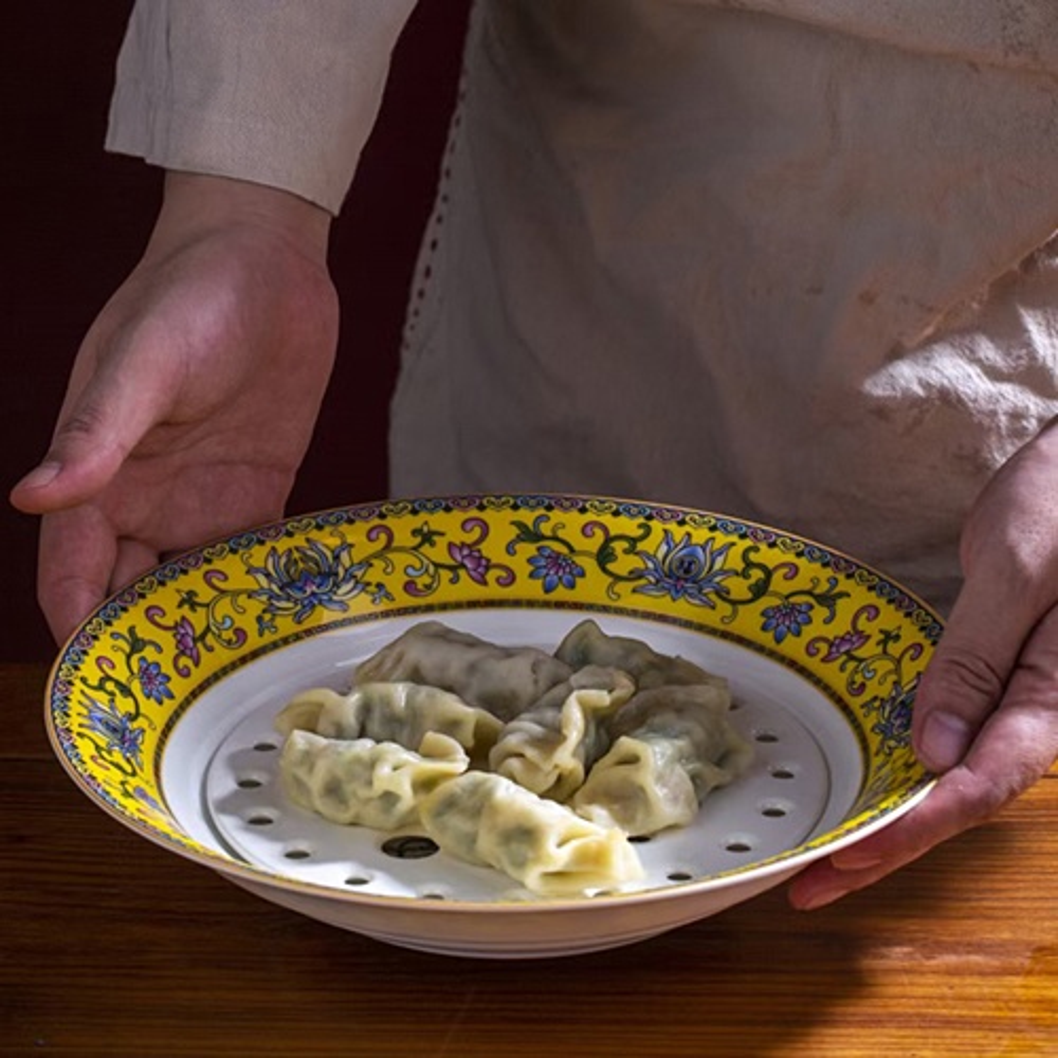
Please identify which of the yellow rimmed plate at (504, 585) and point (602, 398) is nearest the camera. -> The yellow rimmed plate at (504, 585)
Report the depth value at point (883, 646). -> 41.8 in
depth from camera for the dumpling at (392, 716) -> 41.8 in
Tell me how far into the scene point (87, 472) sits, measured from the camera. -> 42.4 in
How far are the yellow rimmed plate at (504, 585) and the dumpling at (392, 716) from each other? -> 4.3 in
Report the point-to-point distance between point (1018, 367) and point (602, 398). -> 7.6 in
